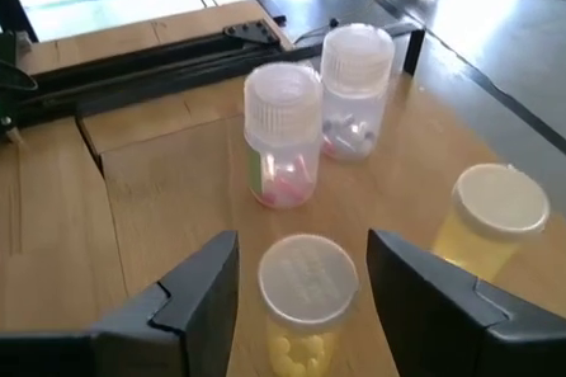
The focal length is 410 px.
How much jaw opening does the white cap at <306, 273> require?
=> The white cap at <306, 273>: about 2.6 centimetres.
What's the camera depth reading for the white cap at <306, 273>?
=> It's roughly 10.8 centimetres from the lens.
